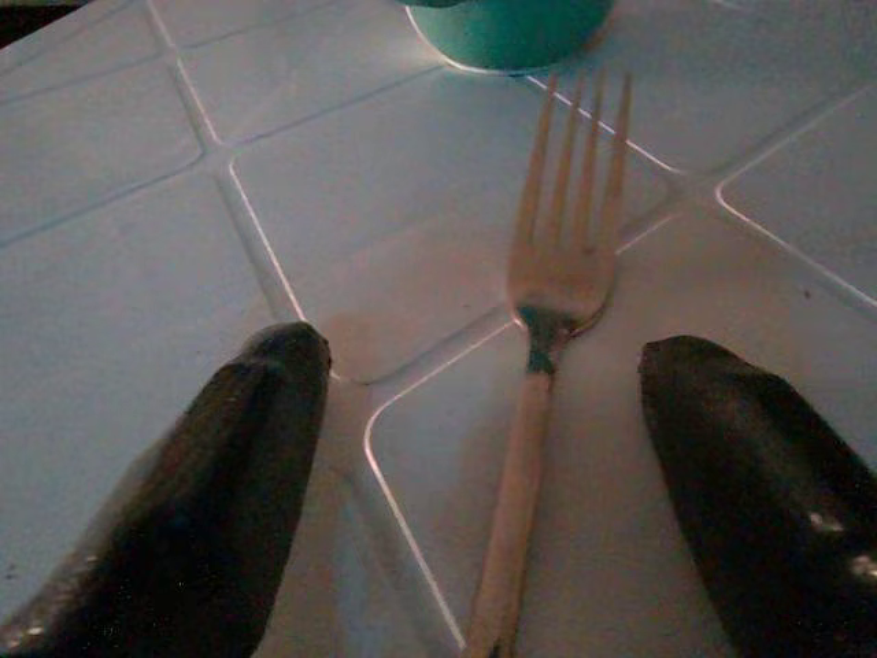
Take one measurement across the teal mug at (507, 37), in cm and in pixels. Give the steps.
Actual size ≈ 5.7 cm
Edge pixels: (422, 37), (591, 37)
Size in pixels = 591 - 422 = 169 px
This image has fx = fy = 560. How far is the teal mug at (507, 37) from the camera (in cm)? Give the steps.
Depth = focal length * actual size / size in pixels = 560 * 5.7 / 169 = 18.9 cm
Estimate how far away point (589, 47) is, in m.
0.188
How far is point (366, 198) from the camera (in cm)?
14.6
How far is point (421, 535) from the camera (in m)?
0.089
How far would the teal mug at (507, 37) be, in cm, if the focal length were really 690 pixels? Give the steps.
Depth = focal length * actual size / size in pixels = 690 * 5.7 / 169 = 23.3 cm
